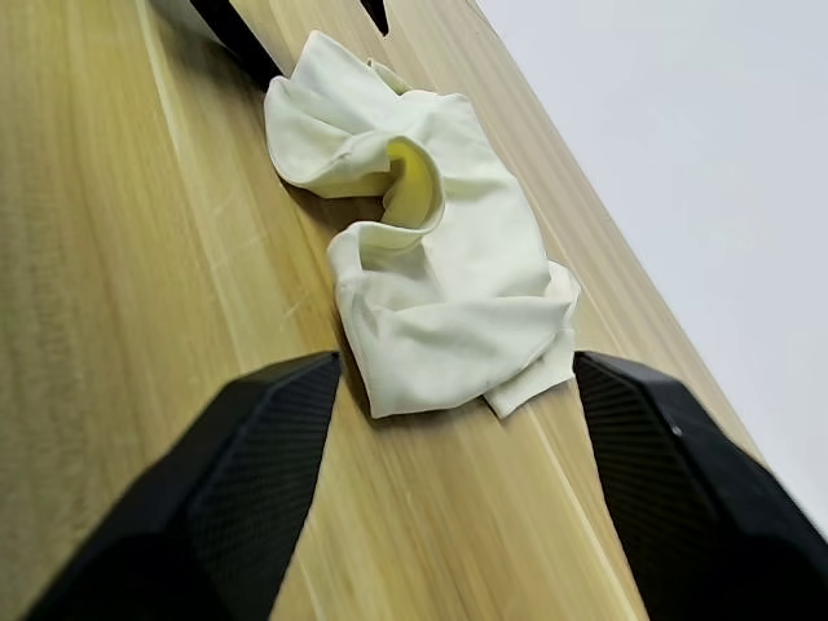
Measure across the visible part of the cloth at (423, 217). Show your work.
Real span ≈ 26.6 cm
Endpoints: (362, 62), (501, 416)
Span in pixels = √((501 − 362)² + (416 − 62)²) = 380 px
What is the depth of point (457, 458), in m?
0.209
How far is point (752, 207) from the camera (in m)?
0.509
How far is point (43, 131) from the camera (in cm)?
15.8
